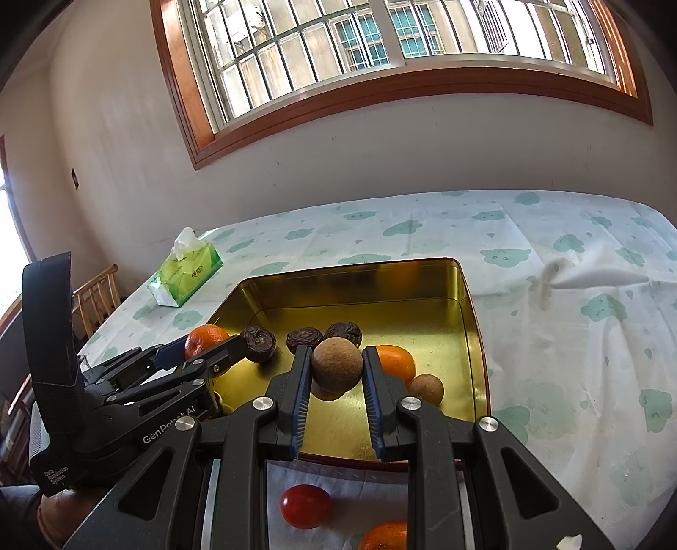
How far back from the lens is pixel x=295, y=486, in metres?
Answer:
0.120 m
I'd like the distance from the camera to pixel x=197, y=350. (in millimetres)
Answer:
166 mm
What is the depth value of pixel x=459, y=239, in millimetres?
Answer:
333 mm
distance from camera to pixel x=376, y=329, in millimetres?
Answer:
241 mm
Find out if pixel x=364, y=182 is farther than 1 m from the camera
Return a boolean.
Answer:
False
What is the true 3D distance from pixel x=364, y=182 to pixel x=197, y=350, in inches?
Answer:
23.8 in
